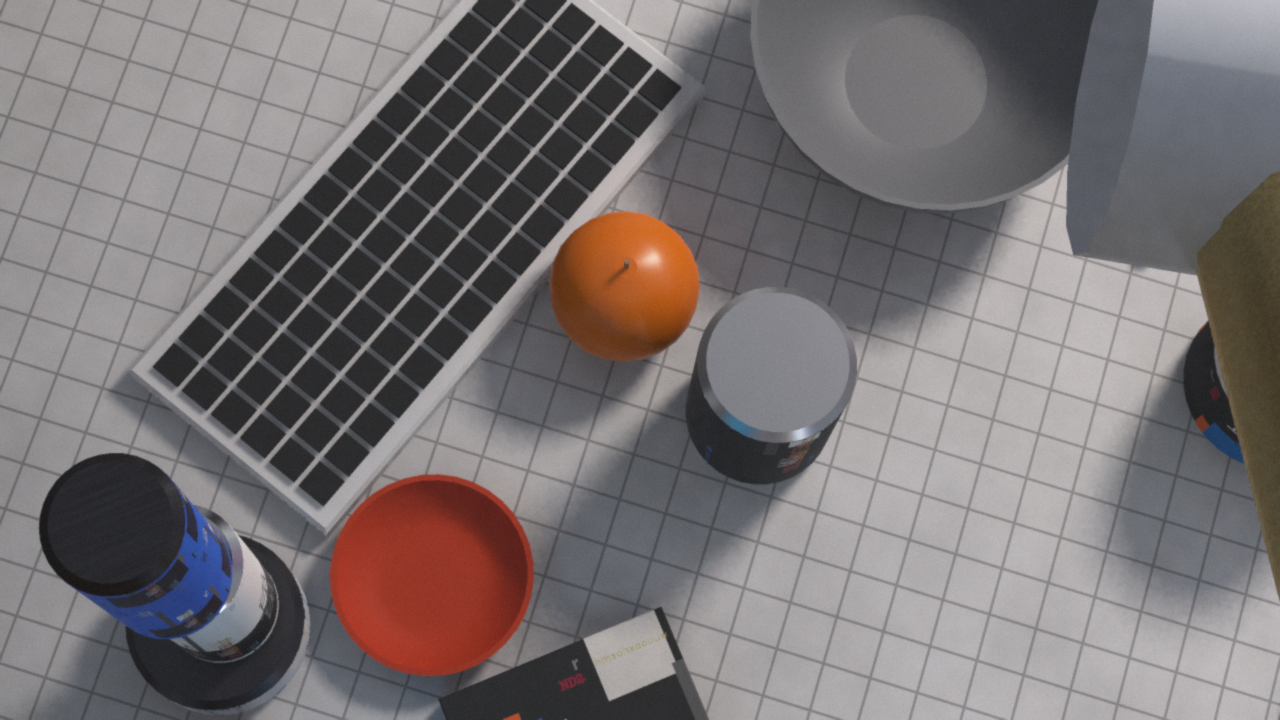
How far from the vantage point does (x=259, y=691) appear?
3.598 ft

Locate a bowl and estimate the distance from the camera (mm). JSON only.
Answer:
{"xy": [925, 93], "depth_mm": 1211}

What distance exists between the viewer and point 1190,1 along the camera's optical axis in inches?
21.27

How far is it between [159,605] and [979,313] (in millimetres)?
484

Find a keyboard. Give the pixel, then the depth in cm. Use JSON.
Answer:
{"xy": [413, 244], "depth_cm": 117.2}

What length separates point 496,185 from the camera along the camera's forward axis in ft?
3.863

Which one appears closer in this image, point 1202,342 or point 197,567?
point 197,567

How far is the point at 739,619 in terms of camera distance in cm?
114.5

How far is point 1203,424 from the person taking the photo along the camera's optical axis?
1.162 meters

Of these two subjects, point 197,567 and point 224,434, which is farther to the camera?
point 224,434

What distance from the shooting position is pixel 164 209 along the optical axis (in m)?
1.186

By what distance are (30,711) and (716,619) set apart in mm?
336

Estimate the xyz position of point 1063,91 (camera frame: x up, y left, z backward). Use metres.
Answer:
(0.137, -0.217, -1.186)

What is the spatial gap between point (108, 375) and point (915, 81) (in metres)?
0.441

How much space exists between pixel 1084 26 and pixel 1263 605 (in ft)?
1.000

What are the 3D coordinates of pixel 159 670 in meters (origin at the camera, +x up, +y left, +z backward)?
(-0.147, 0.227, -1.095)

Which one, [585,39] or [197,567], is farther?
[585,39]

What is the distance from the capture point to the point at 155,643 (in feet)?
3.603

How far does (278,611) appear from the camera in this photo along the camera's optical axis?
1104mm
